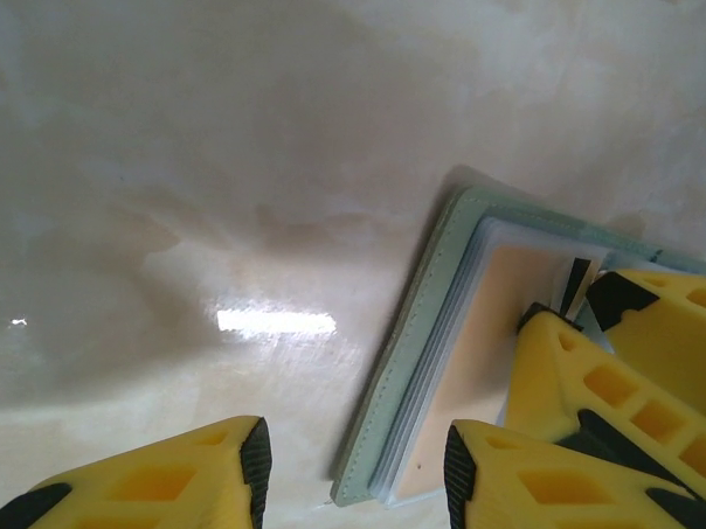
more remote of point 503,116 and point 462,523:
point 503,116
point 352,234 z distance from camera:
11 centimetres
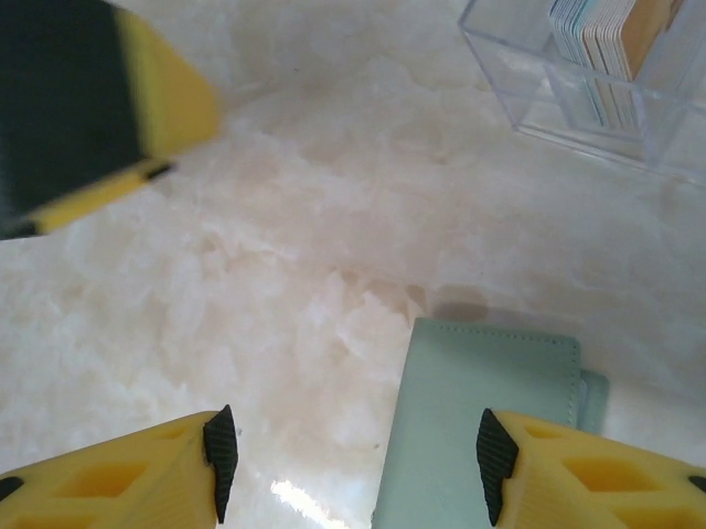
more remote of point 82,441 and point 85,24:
point 82,441
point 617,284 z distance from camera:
18 centimetres
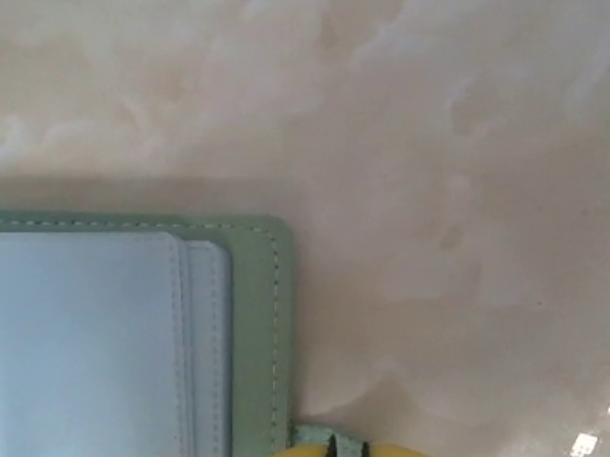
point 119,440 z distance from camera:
12 centimetres
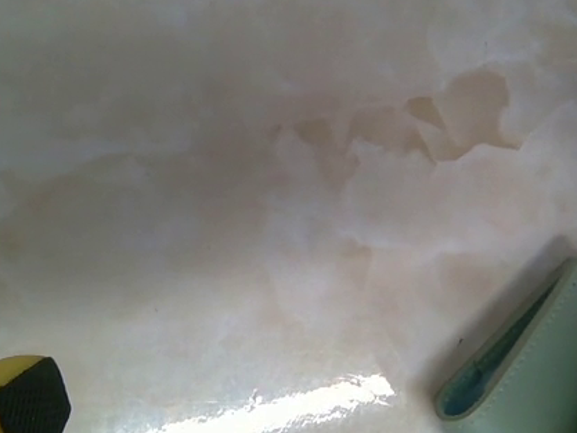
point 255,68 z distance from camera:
14 centimetres
